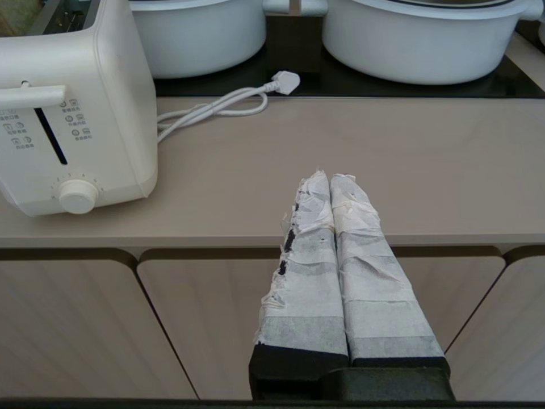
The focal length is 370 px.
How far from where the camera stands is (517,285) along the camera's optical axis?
0.419 m

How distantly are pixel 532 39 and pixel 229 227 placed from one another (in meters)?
0.734

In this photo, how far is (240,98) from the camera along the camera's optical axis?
52.2 centimetres

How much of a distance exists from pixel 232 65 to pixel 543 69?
534 mm

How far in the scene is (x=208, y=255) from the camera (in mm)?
395

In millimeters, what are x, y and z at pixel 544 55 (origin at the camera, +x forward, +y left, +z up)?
(653, -505, 276)

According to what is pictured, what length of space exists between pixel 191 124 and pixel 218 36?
0.501 feet

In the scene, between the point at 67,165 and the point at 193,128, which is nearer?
the point at 67,165

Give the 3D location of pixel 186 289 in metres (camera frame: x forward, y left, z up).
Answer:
(0.434, 0.098, -0.098)

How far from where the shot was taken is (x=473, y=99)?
1.798 ft

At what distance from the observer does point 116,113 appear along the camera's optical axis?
0.312 meters

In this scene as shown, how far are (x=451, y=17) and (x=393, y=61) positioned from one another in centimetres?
9.6

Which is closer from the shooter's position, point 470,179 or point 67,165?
point 67,165

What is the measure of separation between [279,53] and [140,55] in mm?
285

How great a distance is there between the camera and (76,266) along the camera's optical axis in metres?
0.414

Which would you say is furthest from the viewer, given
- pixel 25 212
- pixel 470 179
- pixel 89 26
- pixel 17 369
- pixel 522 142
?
pixel 17 369

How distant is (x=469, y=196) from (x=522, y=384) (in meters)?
0.485

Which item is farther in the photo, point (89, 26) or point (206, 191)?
point (206, 191)

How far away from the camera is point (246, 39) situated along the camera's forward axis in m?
0.595

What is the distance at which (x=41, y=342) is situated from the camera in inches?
21.24

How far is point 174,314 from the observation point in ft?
1.561

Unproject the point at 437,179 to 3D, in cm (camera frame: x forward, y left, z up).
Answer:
(42.3, -19.4, 2.9)

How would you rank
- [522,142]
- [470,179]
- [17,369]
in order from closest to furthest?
[470,179] → [522,142] → [17,369]
